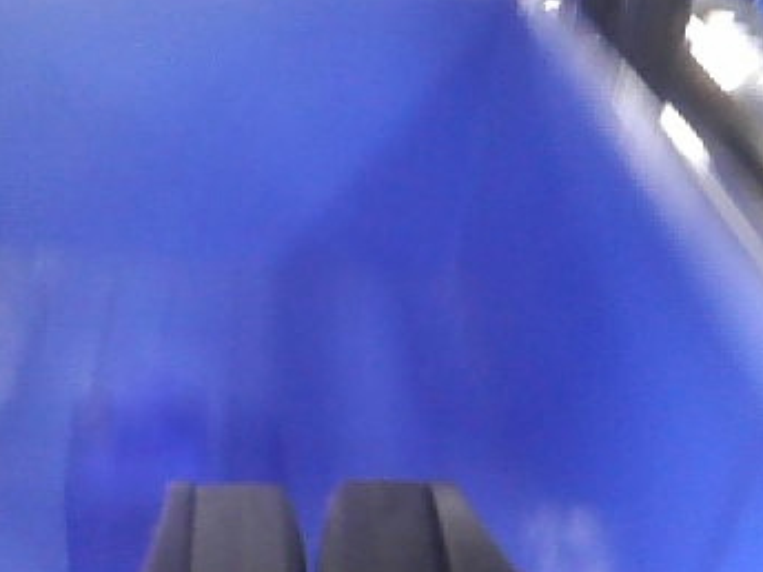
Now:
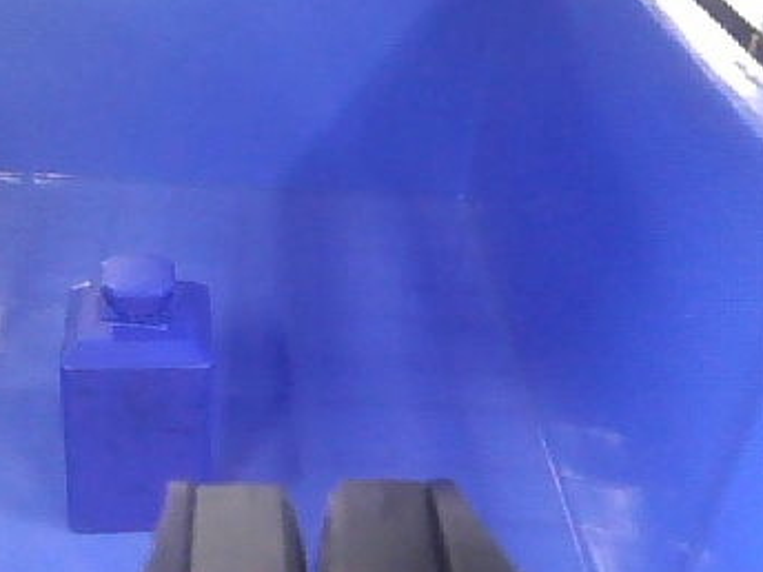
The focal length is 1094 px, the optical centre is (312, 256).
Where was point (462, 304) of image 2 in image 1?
[447, 385]
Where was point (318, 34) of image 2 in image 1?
[308, 122]
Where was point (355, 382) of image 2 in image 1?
[344, 467]
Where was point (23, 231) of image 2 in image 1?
[27, 316]
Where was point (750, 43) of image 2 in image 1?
[734, 105]
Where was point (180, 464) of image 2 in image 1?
hidden
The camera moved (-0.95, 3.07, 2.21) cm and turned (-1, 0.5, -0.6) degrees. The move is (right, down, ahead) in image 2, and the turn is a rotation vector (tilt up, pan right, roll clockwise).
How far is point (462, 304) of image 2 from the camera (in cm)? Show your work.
Match in image 1: (447, 385)
Lens distortion: small
Corrected for the turn = (447, 385) rotated by (1, -0.5, 0.6) degrees = (436, 367)
Shift in y = 367 - 304 = 63 px
Pixels from centre = 367 - 256 = 111 px
Depth = (focal length * move down - pixels from centre * move ahead) / shift = (1094 * 3.07 - 111 * 2.21) / 63 = (3358.58 - 245.31) / 63 = 3113.27 / 63 = 49.4 cm
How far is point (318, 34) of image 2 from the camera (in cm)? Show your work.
Match in image 1: (308, 122)
Lens distortion: small
Corrected for the turn = (308, 122) rotated by (1, -0.5, 0.6) degrees = (300, 102)
Shift in y = 102 - 34 = 68 px
Pixels from centre = 102 - 256 = -154 px
Depth = (focal length * move down - pixels from centre * move ahead) / shift = (1094 * 3.07 - (-154) * 2.21) / 68 = (3358.58 - (-340.34)) / 68 = 3698.92 / 68 = 54.4 cm
